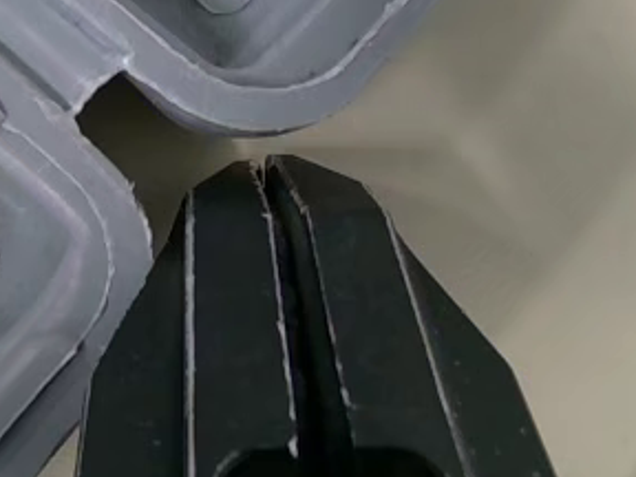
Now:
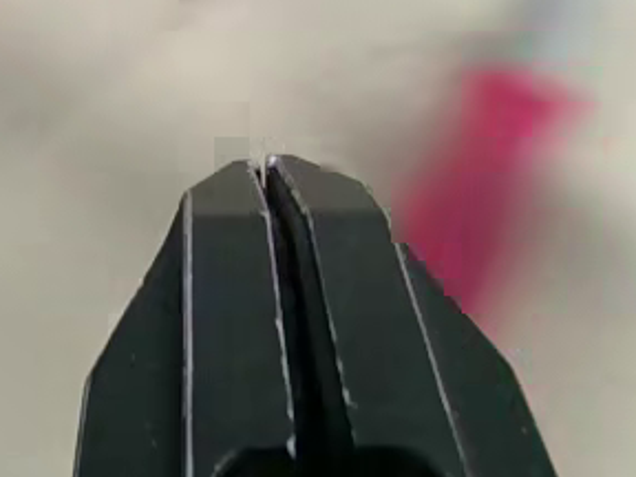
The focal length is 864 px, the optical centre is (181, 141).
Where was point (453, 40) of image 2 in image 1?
out of view
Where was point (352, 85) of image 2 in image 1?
out of view
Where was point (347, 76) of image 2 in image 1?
out of view
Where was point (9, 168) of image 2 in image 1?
out of view
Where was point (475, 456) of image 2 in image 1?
on the gripper
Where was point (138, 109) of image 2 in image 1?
out of view
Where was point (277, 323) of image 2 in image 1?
on the gripper
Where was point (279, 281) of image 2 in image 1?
on the gripper
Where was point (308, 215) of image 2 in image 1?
on the gripper
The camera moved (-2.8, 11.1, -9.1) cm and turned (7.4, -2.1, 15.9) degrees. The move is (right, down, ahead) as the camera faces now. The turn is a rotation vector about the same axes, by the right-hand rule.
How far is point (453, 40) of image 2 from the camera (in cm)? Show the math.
In image 1: out of view, so can't triangulate
Depth ≈ 15.9 cm
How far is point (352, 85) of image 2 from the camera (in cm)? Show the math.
In image 1: out of view, so can't triangulate
Depth ≈ 15.6 cm
